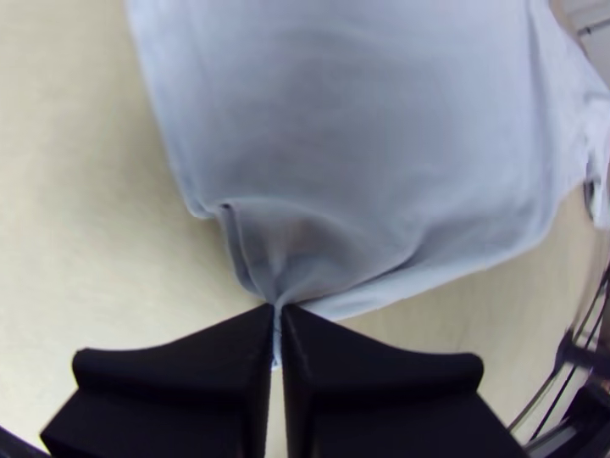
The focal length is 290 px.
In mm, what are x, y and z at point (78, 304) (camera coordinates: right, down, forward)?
(-100, 34, 98)

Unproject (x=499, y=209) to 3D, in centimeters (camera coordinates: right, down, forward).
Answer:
(13.1, -1.3, 16.5)

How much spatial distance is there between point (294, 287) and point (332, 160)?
59 mm

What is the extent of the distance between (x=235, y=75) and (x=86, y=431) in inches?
5.38

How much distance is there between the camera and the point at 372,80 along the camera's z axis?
138mm

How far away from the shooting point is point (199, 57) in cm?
11.3

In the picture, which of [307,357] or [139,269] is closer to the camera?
[307,357]

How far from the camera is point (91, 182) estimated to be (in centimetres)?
10.0

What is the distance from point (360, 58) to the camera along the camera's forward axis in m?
0.136

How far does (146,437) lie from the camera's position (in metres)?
0.028

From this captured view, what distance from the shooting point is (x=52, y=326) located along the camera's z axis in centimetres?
9.3

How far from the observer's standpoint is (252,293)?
4.81 inches

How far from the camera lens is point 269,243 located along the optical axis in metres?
0.123

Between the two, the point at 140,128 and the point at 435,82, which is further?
the point at 435,82

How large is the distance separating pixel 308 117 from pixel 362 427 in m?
0.122

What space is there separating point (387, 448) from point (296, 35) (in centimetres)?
16.0

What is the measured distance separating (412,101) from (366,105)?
0.102 ft

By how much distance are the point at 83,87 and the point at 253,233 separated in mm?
109

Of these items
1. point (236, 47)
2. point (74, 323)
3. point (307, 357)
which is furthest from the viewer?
point (236, 47)

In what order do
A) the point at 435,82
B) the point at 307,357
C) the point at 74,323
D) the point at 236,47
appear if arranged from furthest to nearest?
the point at 435,82 → the point at 236,47 → the point at 74,323 → the point at 307,357

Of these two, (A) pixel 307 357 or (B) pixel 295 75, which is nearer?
(A) pixel 307 357

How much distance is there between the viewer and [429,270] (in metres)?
0.149

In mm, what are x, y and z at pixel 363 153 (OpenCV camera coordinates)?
(29, -36, 136)
